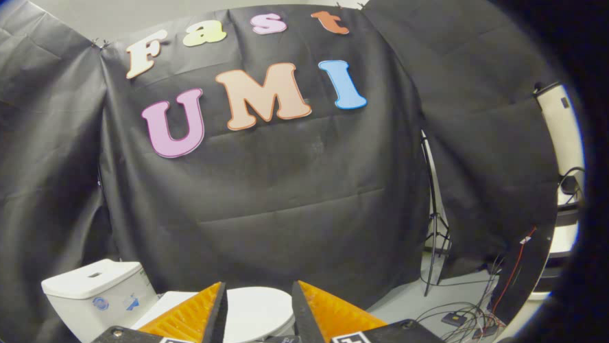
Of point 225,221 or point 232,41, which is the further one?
point 232,41

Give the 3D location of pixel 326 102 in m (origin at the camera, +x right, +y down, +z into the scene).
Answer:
(0.096, -0.318, 0.854)

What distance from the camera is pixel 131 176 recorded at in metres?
0.713

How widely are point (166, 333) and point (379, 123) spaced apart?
0.918 metres

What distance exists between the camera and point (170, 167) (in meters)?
0.742

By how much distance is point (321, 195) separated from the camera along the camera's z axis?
77.2cm

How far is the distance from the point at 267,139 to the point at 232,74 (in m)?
0.396

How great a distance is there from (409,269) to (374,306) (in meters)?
0.255

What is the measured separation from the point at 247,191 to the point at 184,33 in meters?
1.132

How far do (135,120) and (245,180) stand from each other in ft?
2.104

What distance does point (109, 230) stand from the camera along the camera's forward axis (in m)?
0.603

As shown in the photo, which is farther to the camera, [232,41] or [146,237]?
[232,41]

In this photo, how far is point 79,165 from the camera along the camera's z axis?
529mm

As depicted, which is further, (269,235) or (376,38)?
(376,38)

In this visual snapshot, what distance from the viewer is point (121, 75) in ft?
2.627

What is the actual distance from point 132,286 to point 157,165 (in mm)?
548

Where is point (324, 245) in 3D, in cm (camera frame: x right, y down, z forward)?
(7.8, 30.0, 74.6)

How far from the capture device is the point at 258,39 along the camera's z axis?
90.2 centimetres

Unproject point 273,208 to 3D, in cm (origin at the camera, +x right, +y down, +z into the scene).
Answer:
(-10.3, 14.4, 74.5)

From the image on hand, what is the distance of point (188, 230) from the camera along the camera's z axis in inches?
27.75

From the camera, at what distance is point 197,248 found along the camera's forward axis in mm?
696
